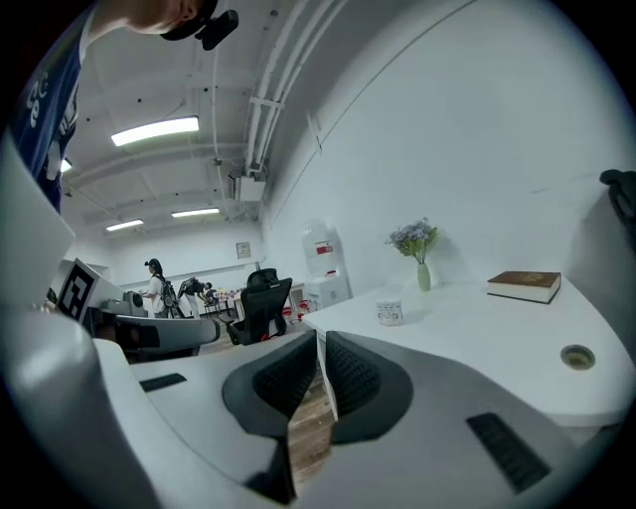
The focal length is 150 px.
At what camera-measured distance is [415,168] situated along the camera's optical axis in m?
0.67

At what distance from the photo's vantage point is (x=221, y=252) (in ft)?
14.85

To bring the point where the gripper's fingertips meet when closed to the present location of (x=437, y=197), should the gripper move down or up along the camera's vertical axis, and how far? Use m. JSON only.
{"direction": "up", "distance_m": 0.343}

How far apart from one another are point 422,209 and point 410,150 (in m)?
0.34

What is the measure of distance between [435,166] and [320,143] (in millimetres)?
1252

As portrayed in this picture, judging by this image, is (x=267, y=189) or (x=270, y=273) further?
(x=267, y=189)

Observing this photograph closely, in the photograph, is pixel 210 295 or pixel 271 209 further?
pixel 210 295

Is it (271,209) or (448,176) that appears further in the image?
(271,209)

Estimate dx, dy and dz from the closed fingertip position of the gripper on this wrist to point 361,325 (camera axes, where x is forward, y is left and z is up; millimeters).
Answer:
(356, -140, -177)

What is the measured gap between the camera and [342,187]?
122.8cm

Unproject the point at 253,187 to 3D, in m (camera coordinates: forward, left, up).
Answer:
(3.041, 1.499, 1.538)

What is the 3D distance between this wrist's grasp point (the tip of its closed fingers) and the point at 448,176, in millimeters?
862

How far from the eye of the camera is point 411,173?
2.283ft

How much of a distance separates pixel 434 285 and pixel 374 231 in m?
0.53

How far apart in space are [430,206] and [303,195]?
62.55 inches

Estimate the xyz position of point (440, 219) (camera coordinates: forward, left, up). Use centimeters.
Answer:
(61.5, -58.9, 18.1)

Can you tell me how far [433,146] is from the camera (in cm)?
55.2

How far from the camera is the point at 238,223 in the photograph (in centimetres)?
490.2

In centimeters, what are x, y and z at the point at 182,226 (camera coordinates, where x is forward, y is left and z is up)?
(397.8, 467.5, 100.8)

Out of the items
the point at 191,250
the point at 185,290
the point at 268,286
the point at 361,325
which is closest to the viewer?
the point at 361,325

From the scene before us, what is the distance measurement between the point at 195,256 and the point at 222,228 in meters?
1.33

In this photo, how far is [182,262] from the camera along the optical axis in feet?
12.70

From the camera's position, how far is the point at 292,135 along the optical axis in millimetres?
1956

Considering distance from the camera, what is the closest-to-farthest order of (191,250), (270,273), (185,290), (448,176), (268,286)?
(448,176) → (268,286) → (270,273) → (185,290) → (191,250)

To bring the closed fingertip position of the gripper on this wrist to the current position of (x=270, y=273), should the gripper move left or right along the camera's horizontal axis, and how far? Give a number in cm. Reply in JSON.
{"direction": "left", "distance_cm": 46.7}

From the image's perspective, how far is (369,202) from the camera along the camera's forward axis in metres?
1.01

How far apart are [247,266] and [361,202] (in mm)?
4814
